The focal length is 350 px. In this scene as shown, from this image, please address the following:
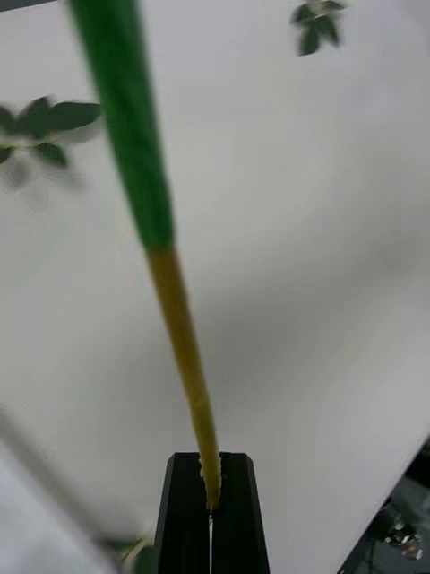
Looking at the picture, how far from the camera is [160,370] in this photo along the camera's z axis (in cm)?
36.5

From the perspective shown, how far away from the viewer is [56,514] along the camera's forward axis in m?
0.301

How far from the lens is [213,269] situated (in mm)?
412

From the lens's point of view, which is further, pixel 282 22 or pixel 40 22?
pixel 282 22

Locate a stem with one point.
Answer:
(144, 196)

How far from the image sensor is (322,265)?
18.49 inches

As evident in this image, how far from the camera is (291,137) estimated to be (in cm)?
50.3

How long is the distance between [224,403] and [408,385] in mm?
273

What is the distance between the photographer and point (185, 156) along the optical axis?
43.4 centimetres

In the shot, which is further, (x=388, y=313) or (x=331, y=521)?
(x=388, y=313)

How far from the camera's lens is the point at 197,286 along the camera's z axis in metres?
0.400

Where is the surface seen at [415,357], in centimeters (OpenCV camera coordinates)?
(28.5, 9.9, 49.1)

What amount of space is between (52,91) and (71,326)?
0.880 ft

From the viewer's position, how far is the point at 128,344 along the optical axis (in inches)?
14.15

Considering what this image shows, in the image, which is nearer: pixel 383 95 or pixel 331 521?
pixel 331 521

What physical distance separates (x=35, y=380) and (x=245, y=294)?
23.8cm

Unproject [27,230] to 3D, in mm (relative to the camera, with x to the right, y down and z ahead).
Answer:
(-186, -56, 350)

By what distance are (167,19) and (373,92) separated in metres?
0.357
